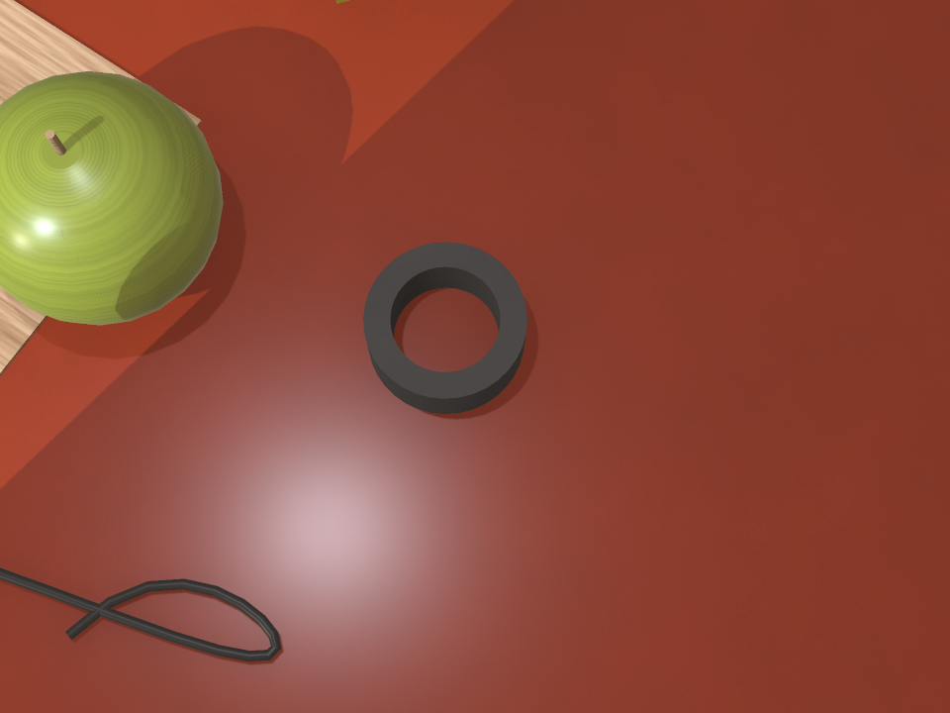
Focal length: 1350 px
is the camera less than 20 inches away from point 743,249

yes

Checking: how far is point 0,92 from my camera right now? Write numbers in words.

seventeen inches

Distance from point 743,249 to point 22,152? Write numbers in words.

eight inches

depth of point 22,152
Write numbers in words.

fourteen inches

